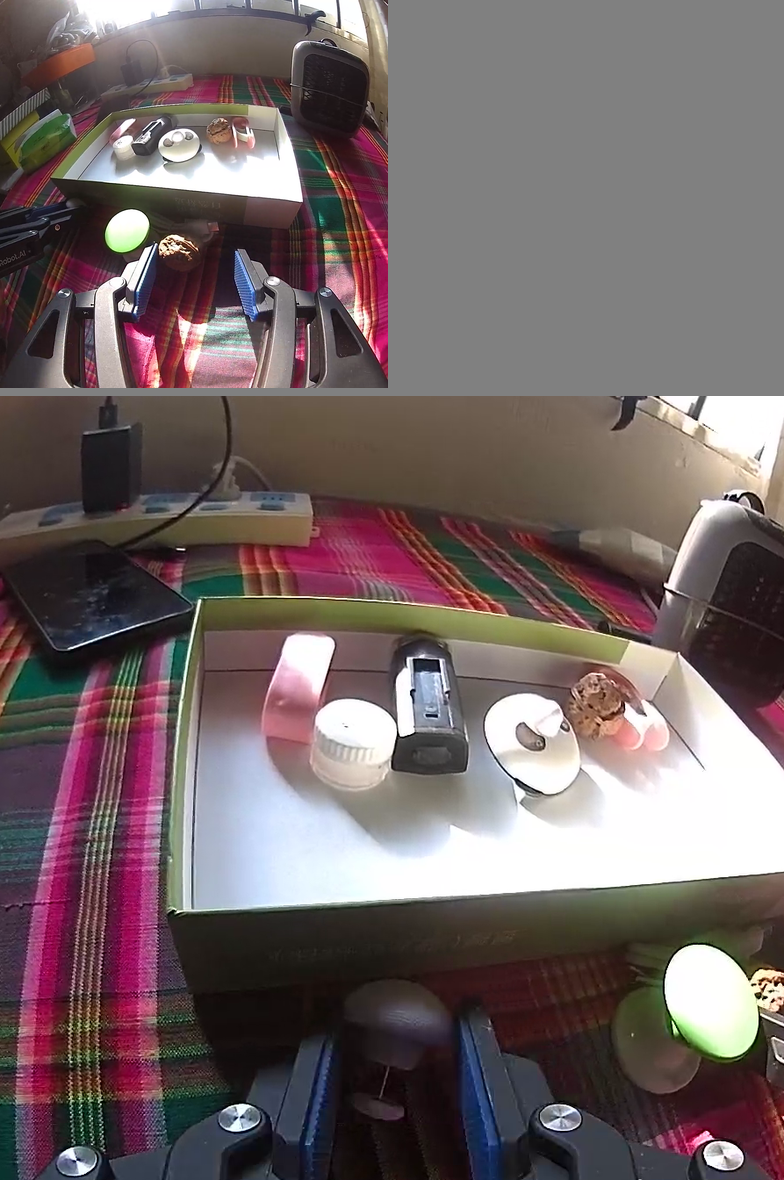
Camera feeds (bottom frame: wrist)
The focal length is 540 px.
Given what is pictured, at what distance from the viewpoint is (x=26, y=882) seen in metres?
0.132

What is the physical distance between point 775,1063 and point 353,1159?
0.113 meters

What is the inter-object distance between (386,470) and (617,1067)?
1.755 ft

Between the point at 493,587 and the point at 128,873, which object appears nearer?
the point at 128,873

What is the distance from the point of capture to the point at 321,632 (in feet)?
0.707

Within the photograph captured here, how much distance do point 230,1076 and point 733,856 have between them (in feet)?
0.697

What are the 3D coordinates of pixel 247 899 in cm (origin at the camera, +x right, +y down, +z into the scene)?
(-3.9, 2.9, 14.1)

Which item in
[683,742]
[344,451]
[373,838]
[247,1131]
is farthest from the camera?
[344,451]

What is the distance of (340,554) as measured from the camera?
35.7 cm

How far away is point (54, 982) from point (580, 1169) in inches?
4.98

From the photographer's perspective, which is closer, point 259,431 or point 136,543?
point 136,543

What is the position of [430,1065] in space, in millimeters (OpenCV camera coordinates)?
(9, 66, 118)

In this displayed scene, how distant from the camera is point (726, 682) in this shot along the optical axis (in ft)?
0.999

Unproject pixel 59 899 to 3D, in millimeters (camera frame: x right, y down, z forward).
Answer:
(-95, 28, 130)

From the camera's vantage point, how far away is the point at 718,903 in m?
0.144

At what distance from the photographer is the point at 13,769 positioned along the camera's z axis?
0.531ft

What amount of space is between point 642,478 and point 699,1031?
0.637 meters

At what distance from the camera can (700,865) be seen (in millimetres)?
192

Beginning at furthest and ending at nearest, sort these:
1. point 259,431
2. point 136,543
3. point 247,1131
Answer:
1. point 259,431
2. point 136,543
3. point 247,1131

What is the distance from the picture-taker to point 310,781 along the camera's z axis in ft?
0.584

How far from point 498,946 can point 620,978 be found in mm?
48

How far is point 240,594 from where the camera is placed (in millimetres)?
281

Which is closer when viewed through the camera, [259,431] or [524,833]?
[524,833]
